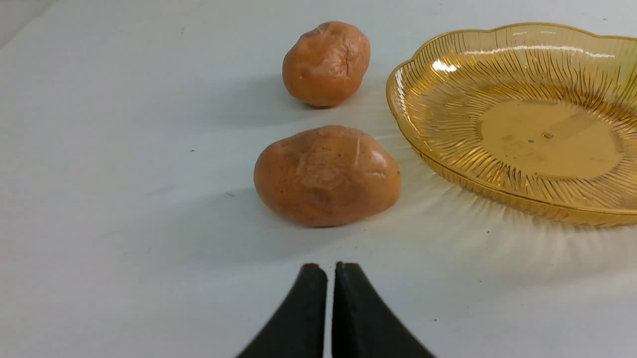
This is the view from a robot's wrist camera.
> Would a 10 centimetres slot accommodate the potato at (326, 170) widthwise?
Yes.
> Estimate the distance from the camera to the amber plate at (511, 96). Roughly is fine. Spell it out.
Thirty-eight centimetres.
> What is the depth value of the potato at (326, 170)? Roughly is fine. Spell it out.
Twenty-five centimetres.
